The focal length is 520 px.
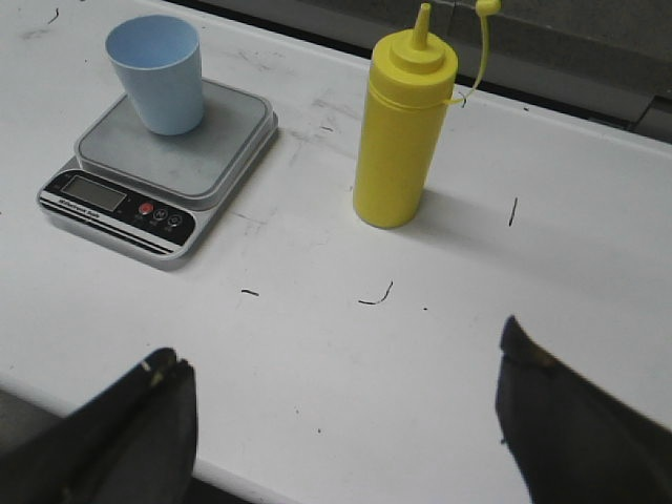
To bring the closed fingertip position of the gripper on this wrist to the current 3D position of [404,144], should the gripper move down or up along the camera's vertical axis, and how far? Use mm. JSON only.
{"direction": "up", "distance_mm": 103}

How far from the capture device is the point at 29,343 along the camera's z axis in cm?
39.7

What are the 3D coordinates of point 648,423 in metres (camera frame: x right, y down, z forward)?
(0.047, 0.027, 0.078)

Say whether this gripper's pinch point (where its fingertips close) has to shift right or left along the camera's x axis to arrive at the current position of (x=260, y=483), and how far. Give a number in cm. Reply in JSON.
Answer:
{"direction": "left", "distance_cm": 5.1}

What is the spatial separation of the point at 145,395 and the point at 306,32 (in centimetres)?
61.2

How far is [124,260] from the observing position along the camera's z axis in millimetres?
442

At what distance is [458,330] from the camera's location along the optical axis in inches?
16.71

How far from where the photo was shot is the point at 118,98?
1.835 ft

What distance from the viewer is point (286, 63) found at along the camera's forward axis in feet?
2.00

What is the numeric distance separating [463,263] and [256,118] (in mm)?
238

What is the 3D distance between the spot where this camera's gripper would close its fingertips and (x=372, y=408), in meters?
0.28

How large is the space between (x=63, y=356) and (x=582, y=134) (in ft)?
1.78

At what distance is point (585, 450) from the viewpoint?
79 millimetres

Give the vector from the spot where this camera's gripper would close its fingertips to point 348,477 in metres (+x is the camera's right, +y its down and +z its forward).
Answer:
(0.007, 0.130, 0.239)

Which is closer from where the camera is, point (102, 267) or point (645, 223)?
point (102, 267)

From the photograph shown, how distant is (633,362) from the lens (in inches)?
16.39

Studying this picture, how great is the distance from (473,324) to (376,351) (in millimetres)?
85

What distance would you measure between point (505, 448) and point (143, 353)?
277mm

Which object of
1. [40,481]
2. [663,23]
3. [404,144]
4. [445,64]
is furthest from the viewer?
[663,23]

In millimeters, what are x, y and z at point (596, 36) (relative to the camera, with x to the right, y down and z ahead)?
(259, -199, 511)

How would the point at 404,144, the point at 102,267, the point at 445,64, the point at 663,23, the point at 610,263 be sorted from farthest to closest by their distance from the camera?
the point at 663,23 > the point at 610,263 > the point at 102,267 > the point at 404,144 > the point at 445,64

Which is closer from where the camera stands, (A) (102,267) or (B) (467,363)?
(B) (467,363)

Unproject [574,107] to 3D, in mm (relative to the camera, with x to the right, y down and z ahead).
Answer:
(271, -148, 583)

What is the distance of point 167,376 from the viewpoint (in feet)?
0.33

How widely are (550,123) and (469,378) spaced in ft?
1.06

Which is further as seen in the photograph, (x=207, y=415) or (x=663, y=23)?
(x=663, y=23)

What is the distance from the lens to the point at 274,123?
0.52m
